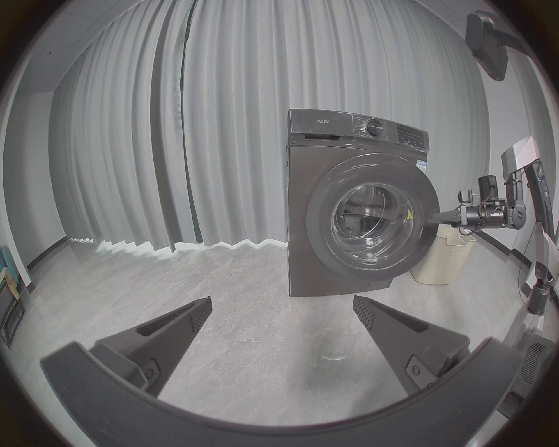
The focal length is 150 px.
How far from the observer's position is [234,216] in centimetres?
117.9

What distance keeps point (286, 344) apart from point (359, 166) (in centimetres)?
75.8

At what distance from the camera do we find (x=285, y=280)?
88.3cm

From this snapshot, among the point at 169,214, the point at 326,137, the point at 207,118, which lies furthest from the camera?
the point at 169,214

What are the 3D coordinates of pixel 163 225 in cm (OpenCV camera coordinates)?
(-88.4, 2.1, 100.0)

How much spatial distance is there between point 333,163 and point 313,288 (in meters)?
0.582

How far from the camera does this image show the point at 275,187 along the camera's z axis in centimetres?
108.8

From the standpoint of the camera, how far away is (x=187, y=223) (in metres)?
1.155

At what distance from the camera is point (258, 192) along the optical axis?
1.110 metres

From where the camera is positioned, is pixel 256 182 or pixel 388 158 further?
pixel 256 182

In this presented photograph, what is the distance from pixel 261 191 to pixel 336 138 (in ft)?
2.461

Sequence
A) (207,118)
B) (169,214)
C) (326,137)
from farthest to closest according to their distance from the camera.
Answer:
(169,214) → (207,118) → (326,137)

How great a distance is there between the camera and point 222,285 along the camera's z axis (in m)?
0.852

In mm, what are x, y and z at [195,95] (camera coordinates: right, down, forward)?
(-573, -897, 774)

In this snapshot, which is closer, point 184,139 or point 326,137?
point 326,137

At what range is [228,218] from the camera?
3.781 feet

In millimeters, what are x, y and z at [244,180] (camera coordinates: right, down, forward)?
(-238, -306, 1056)

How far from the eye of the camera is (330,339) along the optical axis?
0.528 m

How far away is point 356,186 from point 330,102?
75.9 cm

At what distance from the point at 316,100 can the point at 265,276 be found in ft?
4.014

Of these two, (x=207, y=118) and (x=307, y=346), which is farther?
(x=207, y=118)

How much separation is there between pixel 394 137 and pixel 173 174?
4.376ft

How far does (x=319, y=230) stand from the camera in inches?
21.26
